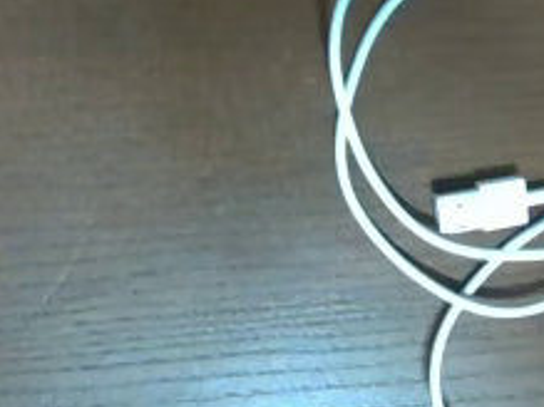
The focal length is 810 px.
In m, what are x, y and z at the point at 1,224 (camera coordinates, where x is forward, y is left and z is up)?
(0.220, 0.067, -0.005)

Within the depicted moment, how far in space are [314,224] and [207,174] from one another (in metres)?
0.031

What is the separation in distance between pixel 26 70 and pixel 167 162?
0.136 feet

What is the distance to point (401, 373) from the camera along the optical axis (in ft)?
0.747

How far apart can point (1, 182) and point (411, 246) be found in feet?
0.354

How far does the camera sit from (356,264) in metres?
0.224

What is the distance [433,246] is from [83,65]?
0.105 m

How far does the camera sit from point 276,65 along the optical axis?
0.717 feet

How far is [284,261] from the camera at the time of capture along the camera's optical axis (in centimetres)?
22.3

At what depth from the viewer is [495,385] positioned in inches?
9.01

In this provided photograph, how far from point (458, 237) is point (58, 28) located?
0.119 meters

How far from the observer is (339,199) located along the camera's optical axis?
223 millimetres

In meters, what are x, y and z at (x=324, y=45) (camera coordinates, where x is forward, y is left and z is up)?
(0.219, -0.015, 0.043)

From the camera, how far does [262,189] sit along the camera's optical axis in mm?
222

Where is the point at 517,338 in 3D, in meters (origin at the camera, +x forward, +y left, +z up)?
(0.228, -0.072, -0.040)

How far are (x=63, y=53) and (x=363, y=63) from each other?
0.253 feet

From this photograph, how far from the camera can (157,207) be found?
0.221 meters

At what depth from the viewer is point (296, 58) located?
0.717 ft
